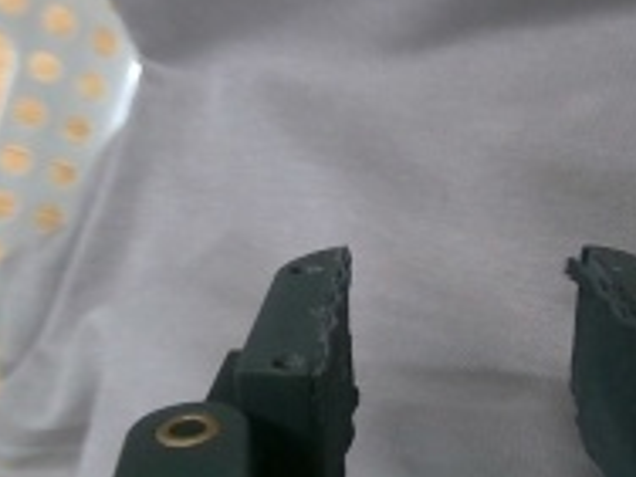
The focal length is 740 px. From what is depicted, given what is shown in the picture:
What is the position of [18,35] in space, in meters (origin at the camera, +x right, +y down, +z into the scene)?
(-0.083, -0.057, 0.220)

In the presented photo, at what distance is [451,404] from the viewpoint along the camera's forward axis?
159 mm

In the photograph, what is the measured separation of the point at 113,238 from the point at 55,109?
0.041 metres

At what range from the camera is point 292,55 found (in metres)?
0.209

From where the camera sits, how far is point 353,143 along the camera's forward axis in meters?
0.190

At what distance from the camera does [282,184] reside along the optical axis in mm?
201

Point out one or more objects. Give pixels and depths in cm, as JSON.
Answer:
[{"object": "grey cloth", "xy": [634, 62], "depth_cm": 14.8}, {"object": "basket wall", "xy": [59, 76], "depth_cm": 23.0}]

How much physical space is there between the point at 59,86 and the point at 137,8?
3.3cm

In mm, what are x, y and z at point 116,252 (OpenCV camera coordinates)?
(-60, 4, 232)

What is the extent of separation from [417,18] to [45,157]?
0.120 metres

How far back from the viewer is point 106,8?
0.235 m

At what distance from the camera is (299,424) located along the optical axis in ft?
0.247

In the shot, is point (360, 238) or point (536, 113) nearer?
point (536, 113)

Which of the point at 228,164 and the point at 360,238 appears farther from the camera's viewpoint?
the point at 228,164

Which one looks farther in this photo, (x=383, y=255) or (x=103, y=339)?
(x=103, y=339)

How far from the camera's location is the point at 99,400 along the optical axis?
0.681ft

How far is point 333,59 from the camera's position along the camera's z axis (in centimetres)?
19.9

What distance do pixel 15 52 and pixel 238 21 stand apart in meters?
0.063
